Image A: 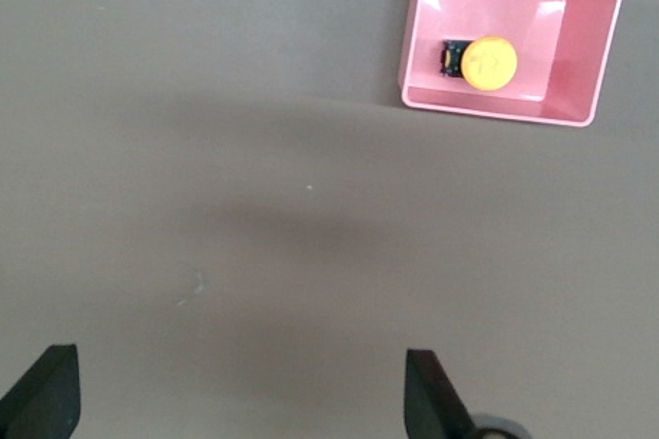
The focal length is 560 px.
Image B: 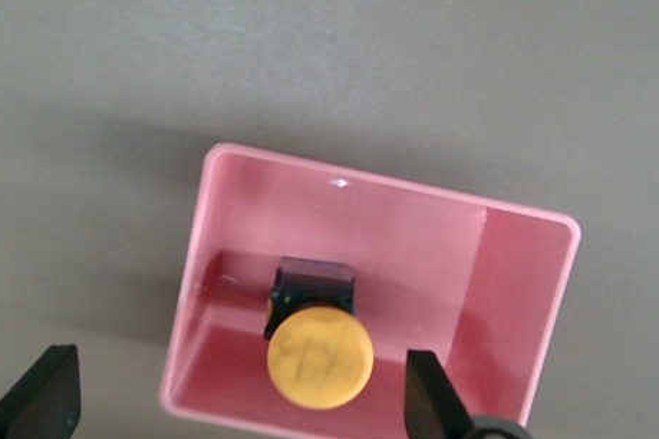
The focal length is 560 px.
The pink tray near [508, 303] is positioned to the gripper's right.
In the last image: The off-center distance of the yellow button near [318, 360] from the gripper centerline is 2.4 centimetres to the right.
